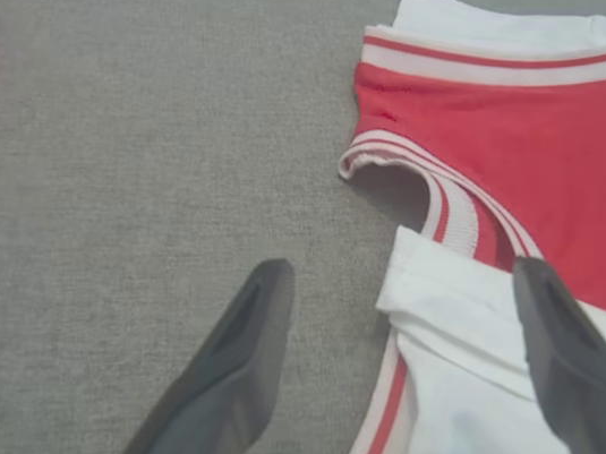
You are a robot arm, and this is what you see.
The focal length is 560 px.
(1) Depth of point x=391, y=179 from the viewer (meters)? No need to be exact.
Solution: 0.21 meters
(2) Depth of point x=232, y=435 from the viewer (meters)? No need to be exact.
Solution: 0.08 meters
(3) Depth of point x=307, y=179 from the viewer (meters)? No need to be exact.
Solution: 0.21 meters
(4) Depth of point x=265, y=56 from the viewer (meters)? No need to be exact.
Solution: 0.26 meters
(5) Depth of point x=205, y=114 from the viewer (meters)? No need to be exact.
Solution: 0.23 meters
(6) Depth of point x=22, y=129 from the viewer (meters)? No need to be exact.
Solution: 0.22 meters
